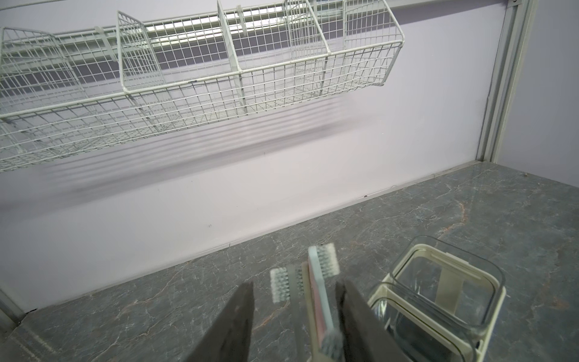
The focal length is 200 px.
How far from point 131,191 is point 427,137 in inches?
27.51

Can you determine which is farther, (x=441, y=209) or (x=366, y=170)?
(x=366, y=170)

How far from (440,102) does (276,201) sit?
1.561 feet

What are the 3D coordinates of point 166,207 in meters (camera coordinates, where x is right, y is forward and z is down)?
(-0.260, 0.422, 0.056)

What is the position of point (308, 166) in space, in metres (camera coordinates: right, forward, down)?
(0.038, 0.478, -0.026)

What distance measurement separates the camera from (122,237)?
1.363 ft

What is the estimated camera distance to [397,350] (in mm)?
60

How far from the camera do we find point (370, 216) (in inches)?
17.74

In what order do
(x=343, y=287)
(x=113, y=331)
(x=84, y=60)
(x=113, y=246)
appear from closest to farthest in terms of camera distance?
(x=343, y=287), (x=84, y=60), (x=113, y=331), (x=113, y=246)

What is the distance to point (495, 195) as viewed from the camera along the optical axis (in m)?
0.436

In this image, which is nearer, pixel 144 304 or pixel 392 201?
pixel 144 304

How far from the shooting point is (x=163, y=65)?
1.115 feet

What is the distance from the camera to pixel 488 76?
52.8cm

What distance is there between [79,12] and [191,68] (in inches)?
5.79

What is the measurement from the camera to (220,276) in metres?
0.379

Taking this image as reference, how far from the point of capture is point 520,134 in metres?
0.517

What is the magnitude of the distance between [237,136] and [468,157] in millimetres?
663

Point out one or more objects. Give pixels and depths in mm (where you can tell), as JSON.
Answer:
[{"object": "pale toothbrush", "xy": [321, 294], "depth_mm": 88}, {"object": "grey toothbrush", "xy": [286, 284]}]
